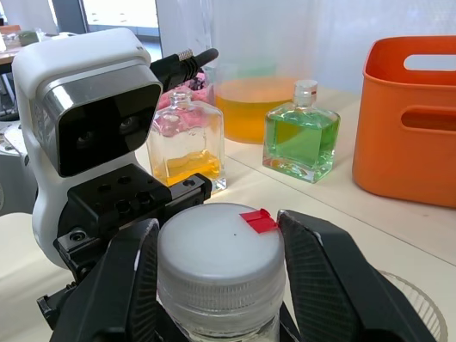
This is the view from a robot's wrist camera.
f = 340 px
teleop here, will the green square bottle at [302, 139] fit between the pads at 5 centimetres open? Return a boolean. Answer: false
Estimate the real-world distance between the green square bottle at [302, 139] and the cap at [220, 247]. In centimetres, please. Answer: 38.6
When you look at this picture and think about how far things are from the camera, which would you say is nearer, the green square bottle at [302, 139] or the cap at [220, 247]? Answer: cap
